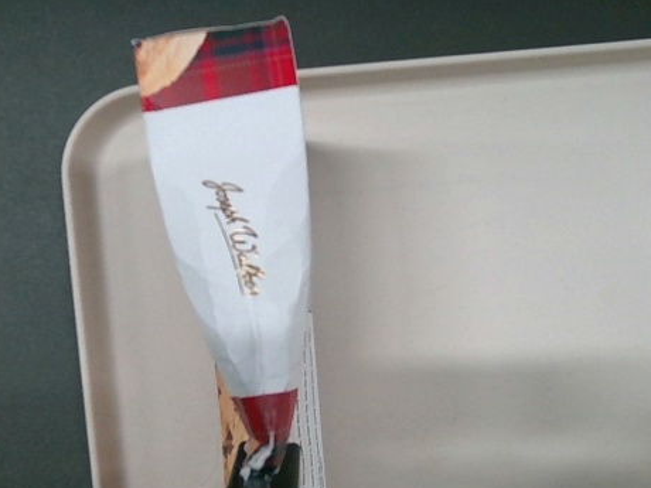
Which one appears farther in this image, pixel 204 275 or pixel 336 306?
pixel 336 306

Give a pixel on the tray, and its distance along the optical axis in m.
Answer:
[528,266], 0.231 m

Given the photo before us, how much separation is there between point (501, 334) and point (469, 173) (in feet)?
0.22

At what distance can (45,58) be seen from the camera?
0.750ft

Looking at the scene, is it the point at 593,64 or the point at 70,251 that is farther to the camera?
the point at 593,64

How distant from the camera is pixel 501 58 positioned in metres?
0.23

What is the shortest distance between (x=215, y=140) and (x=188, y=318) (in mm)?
116

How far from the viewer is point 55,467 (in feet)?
0.70

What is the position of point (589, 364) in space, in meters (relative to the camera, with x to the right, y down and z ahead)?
(0.110, 0.050, 0.229)

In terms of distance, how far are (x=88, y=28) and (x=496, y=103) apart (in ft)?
0.56

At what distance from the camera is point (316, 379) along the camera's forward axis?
0.22 meters

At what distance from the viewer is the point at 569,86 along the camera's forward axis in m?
0.24

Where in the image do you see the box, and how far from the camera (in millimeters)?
[237, 239], 123 millimeters

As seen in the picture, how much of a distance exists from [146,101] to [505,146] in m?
0.16

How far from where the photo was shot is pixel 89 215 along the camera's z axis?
0.22m

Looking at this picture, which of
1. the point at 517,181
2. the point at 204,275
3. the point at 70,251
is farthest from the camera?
the point at 517,181

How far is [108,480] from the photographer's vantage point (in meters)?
0.21

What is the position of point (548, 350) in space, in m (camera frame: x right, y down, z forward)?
(0.093, 0.044, 0.228)

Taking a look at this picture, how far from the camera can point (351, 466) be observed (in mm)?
219
